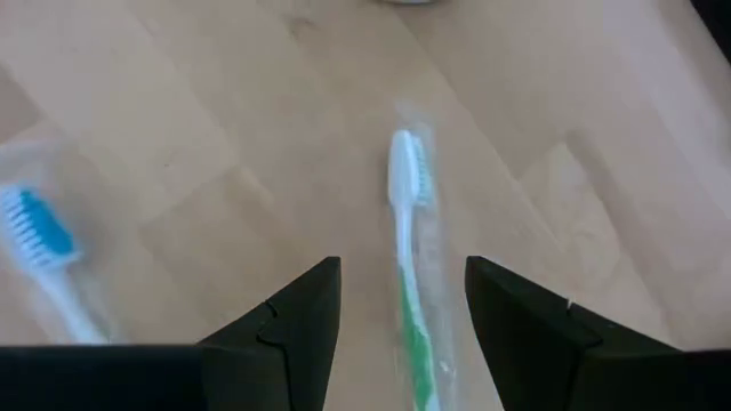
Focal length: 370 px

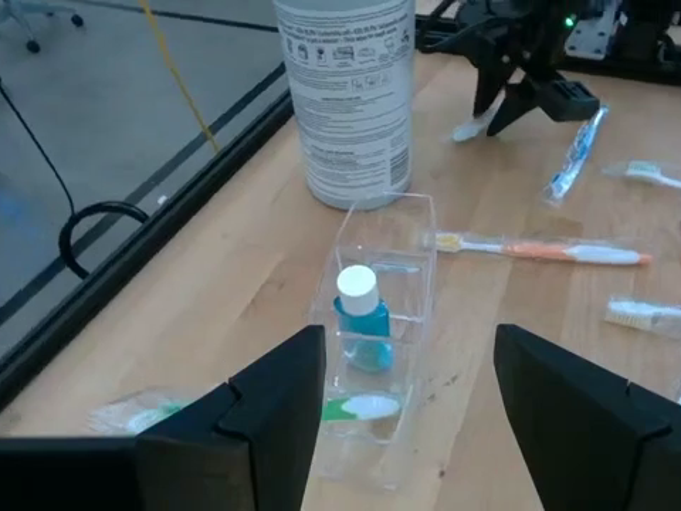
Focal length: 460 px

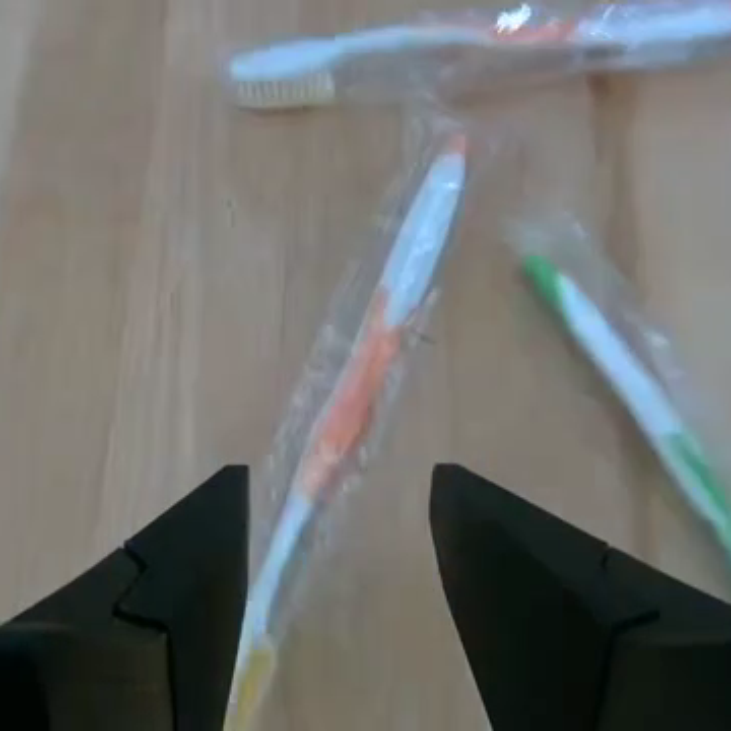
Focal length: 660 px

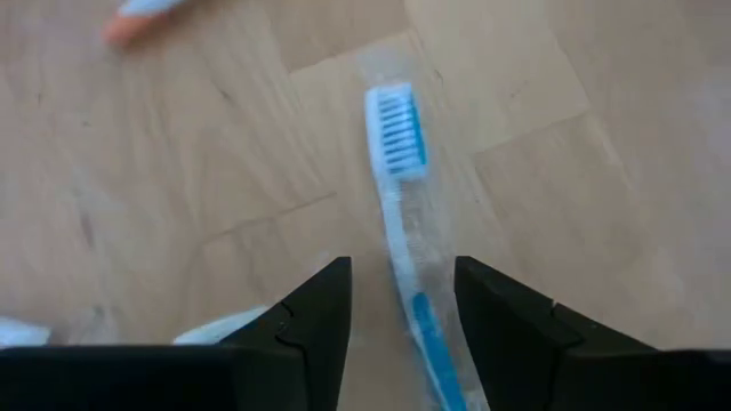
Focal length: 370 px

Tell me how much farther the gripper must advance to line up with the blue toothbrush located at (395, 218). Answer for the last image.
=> 1.4 centimetres.
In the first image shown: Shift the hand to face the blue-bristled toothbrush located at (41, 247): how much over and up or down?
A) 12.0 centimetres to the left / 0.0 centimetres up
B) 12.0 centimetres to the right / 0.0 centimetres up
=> A
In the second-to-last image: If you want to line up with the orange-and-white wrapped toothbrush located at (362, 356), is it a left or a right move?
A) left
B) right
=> B
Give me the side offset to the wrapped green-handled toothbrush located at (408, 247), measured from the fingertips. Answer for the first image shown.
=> 0.7 centimetres to the right.
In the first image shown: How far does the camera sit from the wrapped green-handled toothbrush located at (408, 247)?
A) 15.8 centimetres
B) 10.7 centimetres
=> A
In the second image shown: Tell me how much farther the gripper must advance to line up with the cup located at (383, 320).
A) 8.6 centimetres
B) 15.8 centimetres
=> B
